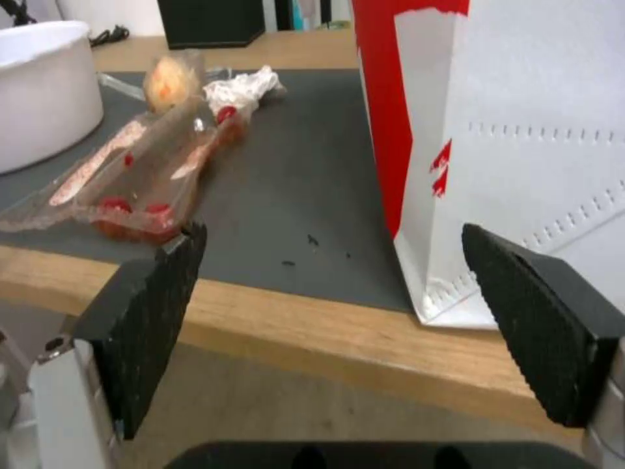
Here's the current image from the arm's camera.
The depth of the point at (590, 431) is 8 centimeters.
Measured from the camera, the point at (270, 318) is 22 centimeters away.
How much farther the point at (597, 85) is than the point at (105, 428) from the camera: 6 centimeters.
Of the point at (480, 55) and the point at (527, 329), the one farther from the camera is the point at (480, 55).
